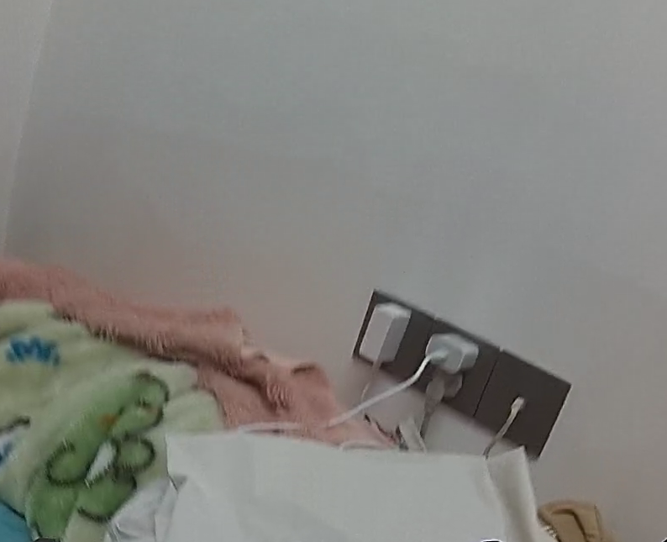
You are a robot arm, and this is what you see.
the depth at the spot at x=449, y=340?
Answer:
I'd say 65.0cm.
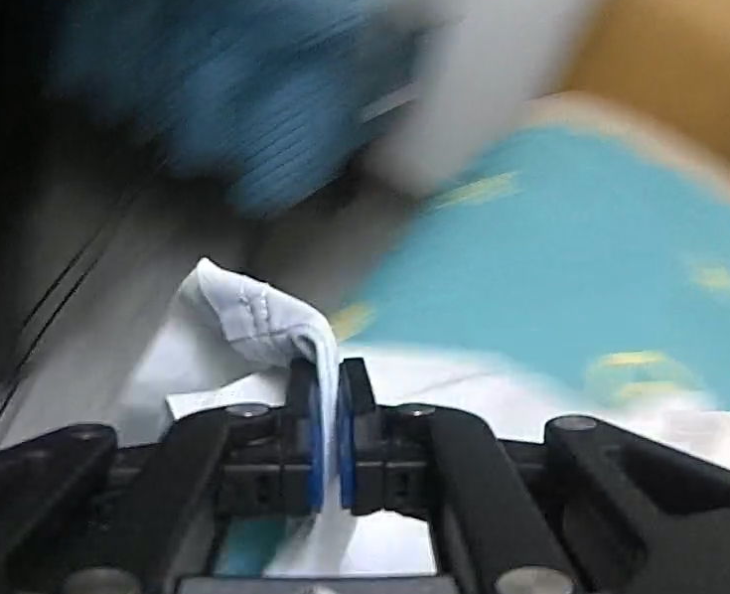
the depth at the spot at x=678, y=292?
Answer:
I'd say 46.4cm.
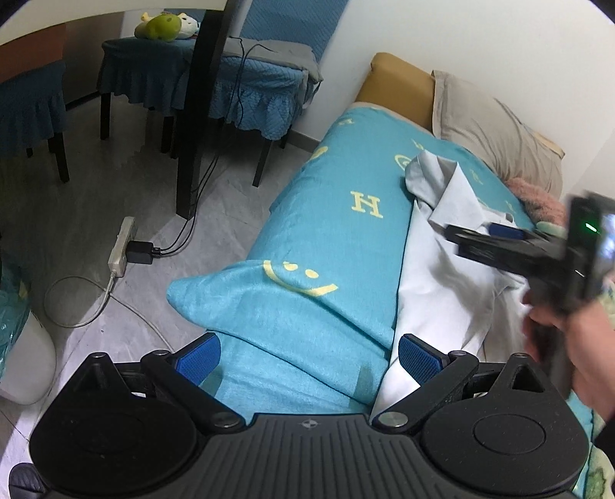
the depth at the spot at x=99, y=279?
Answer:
I'd say 55.6cm.
